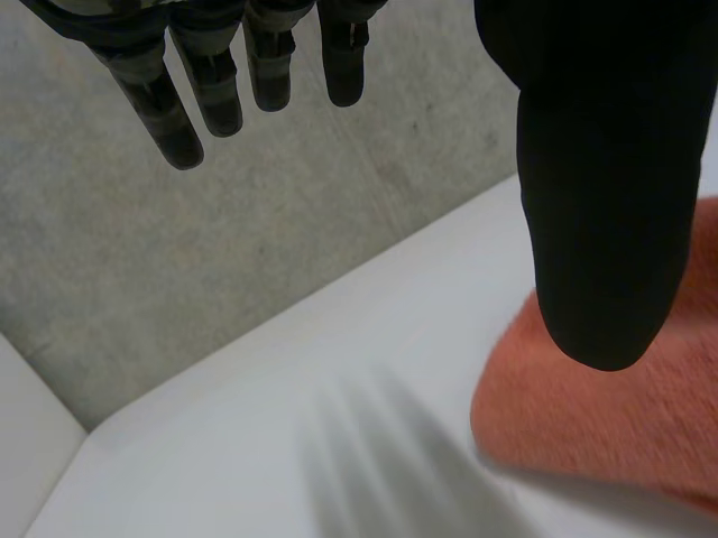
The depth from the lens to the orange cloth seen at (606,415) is 0.202 meters.
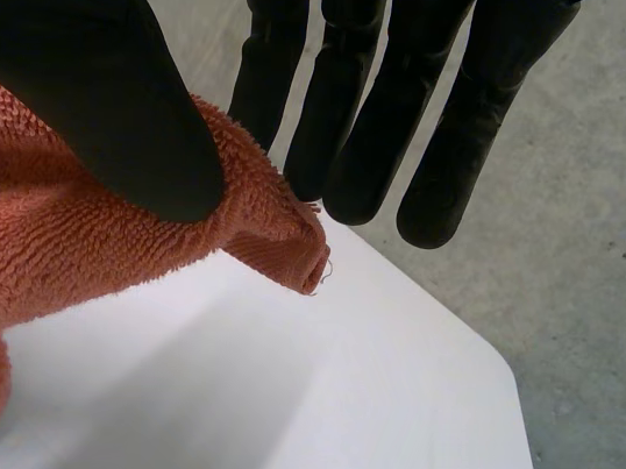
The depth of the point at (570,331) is 0.656 meters.
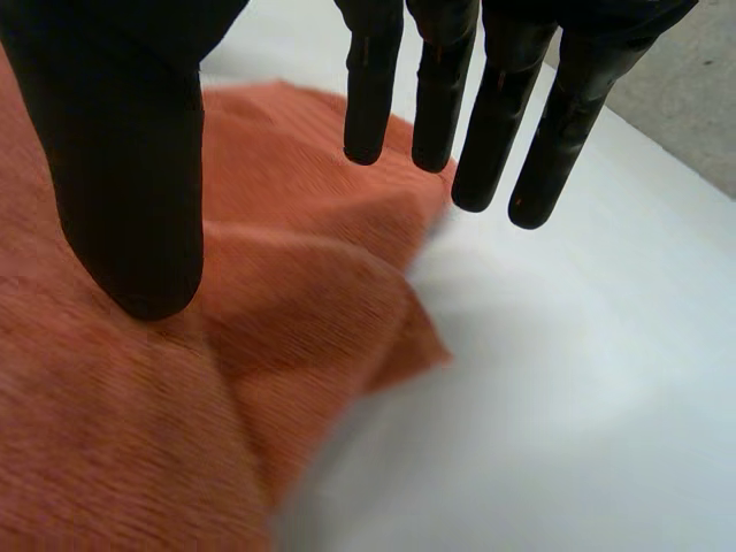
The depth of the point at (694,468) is 0.200 meters.
